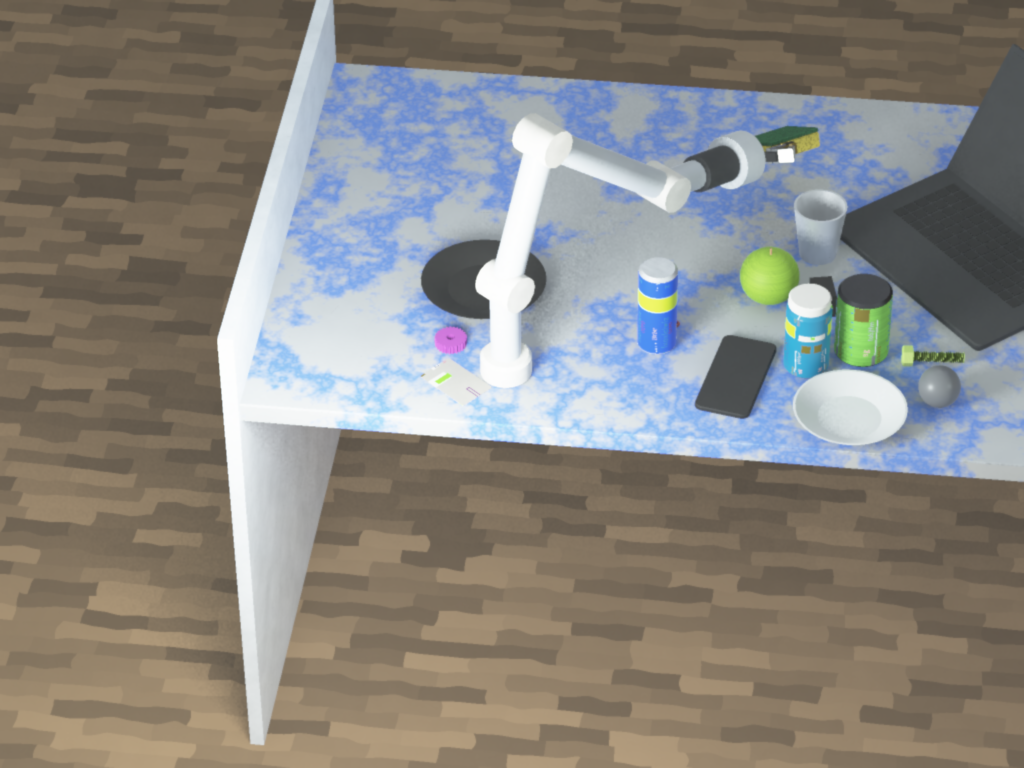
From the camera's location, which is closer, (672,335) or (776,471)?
(672,335)

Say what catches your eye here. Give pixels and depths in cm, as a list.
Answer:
- cup (819, 225): 498.1 cm
- card (456, 381): 485.7 cm

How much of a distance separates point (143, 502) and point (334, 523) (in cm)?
30.6

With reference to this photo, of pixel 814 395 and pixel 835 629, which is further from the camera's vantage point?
pixel 835 629

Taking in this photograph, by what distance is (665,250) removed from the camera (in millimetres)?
5068

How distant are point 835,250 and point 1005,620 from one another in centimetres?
73.2

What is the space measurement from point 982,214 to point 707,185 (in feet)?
1.379

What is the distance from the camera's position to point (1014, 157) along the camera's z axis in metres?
5.100

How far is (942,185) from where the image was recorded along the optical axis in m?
5.155

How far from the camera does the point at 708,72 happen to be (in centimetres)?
649.2

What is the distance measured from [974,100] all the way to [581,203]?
4.873 feet

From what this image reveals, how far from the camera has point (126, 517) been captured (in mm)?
5615

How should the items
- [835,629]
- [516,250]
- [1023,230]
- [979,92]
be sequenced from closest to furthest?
[516,250] → [1023,230] → [835,629] → [979,92]

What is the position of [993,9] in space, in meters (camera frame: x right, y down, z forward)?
(0.889, -0.691, 6.634)

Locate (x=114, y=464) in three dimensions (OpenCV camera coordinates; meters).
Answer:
(-0.631, 0.128, 5.709)

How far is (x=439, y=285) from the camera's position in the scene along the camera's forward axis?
4.998m

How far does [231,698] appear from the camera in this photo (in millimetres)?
5317

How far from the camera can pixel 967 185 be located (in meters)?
5.155
